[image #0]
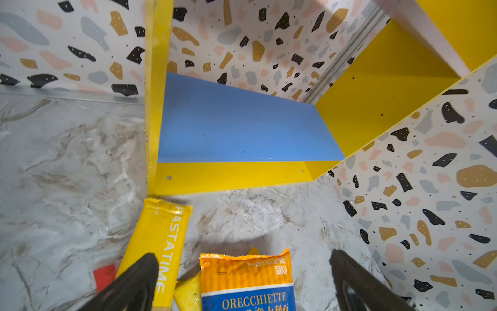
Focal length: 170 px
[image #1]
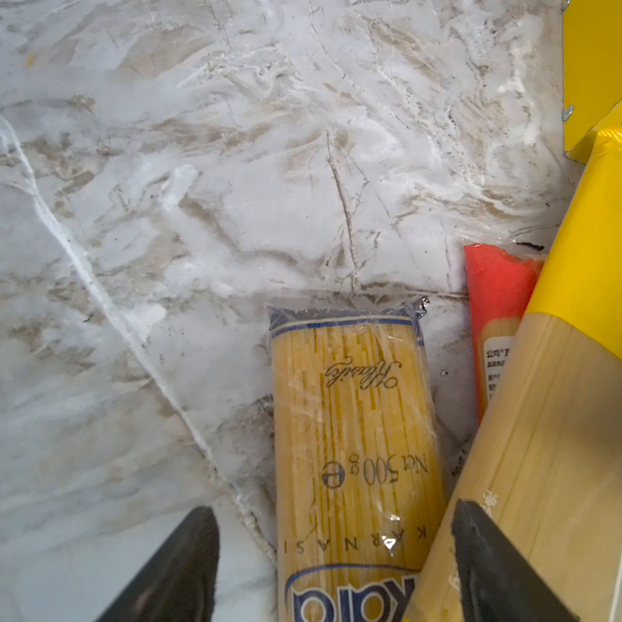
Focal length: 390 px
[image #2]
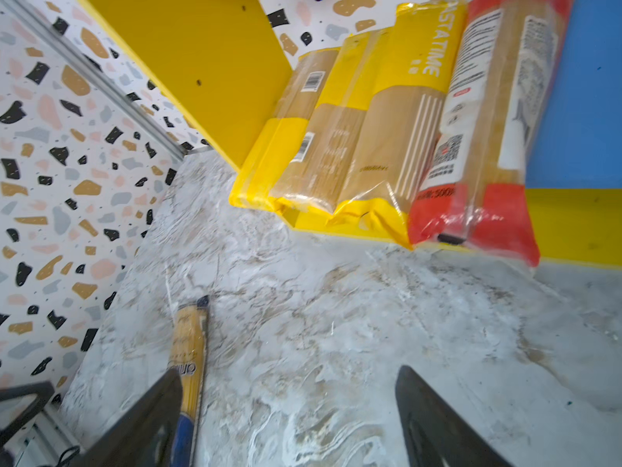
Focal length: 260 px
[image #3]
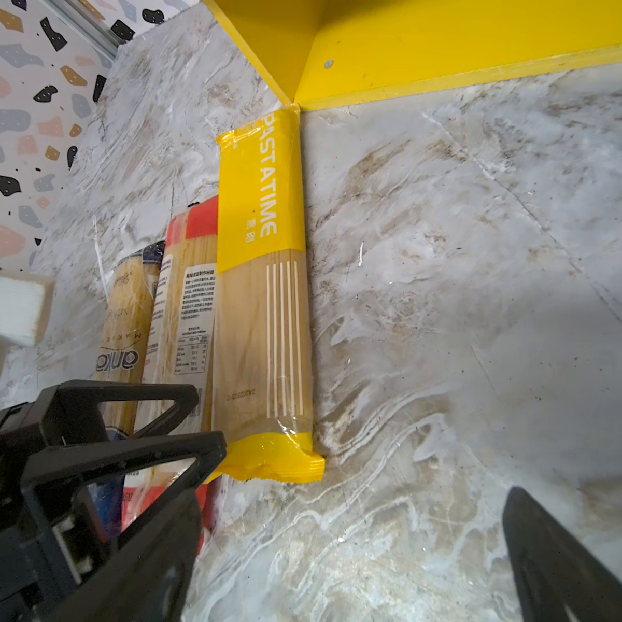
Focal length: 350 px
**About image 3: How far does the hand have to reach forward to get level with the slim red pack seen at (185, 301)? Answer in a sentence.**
I'd say 8.6 in.

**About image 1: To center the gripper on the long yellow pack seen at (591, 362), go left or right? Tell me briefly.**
Right.

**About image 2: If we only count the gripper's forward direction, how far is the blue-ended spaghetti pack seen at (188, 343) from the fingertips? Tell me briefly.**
Something like 10.3 in.

